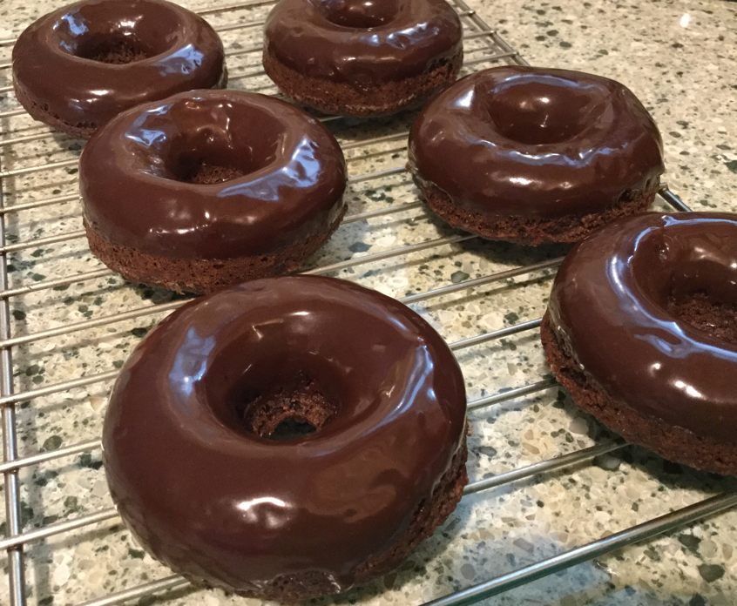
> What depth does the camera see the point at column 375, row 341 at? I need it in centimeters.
27.2 cm
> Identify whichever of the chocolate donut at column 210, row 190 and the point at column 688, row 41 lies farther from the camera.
the point at column 688, row 41
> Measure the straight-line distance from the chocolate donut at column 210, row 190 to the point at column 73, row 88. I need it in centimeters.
8.0 cm
